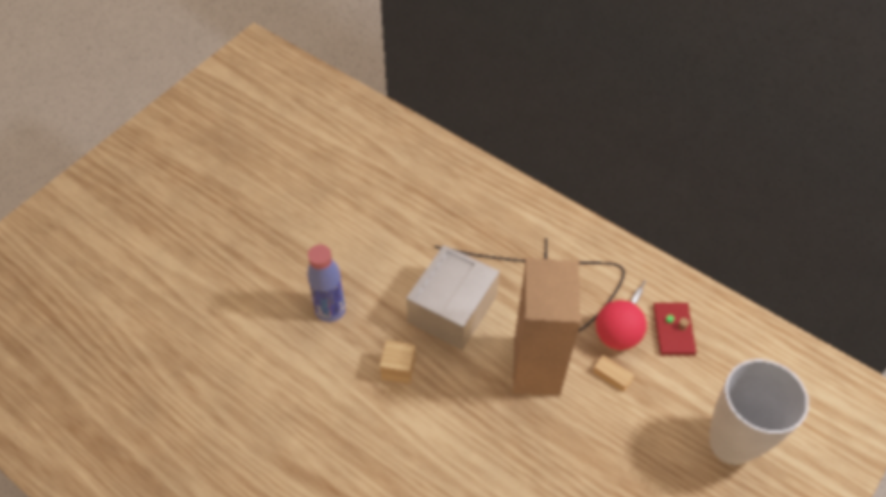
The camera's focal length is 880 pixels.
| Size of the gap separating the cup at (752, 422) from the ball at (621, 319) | 12.8 centimetres |
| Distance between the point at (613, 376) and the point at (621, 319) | 7.6 centimetres |
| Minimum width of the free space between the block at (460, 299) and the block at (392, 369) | 4.2 centimetres |
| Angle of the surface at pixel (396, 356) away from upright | 90° |
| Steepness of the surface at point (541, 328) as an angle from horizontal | 88° |
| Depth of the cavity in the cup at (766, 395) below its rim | 13.7 centimetres |
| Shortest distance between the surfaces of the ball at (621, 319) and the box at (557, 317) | 4.4 centimetres |
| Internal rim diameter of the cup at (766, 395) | 8.6 centimetres |
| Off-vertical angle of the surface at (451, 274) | 89° |
